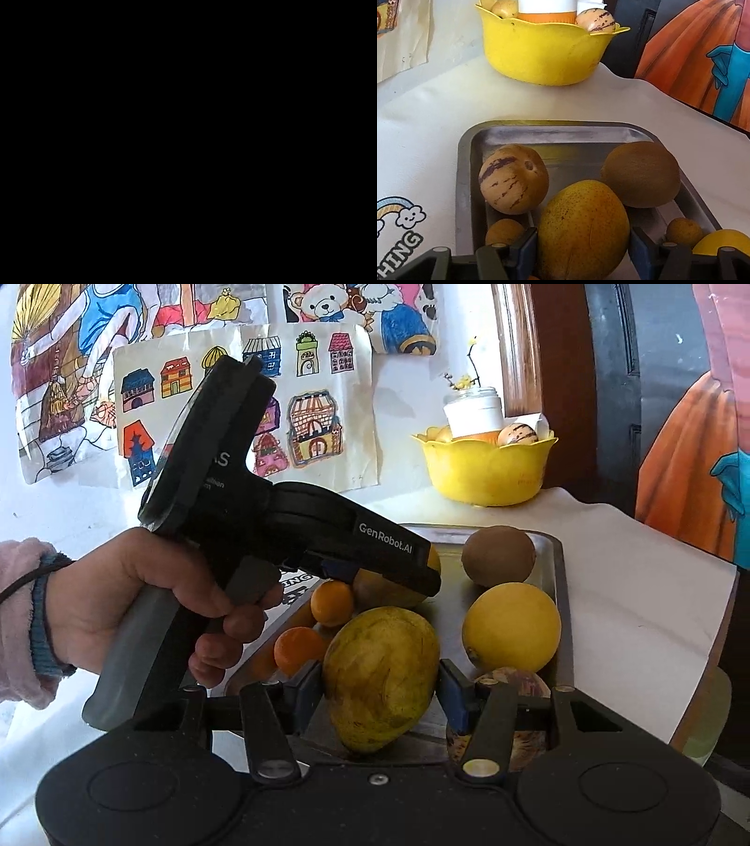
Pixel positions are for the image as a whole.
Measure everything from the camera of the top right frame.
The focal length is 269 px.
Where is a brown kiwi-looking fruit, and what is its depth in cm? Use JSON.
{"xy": [641, 174], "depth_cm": 20.1}
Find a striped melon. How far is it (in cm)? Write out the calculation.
Pixel: (513, 179)
Endpoints: (498, 148), (529, 211)
Size in pixels = sqrt((529 - 498)**2 + (211 - 148)**2) = 70 px
Physical size ~ 4.6 cm
Distance = focal length * physical size / size in pixels = 269 * 4.6 / 70 = 17.7 cm
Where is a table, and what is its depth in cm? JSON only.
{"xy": [401, 134], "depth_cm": 21.8}
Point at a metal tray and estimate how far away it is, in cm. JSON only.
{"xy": [463, 192], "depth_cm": 17.5}
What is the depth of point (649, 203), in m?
0.210
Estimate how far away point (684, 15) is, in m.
0.549
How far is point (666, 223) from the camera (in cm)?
21.8
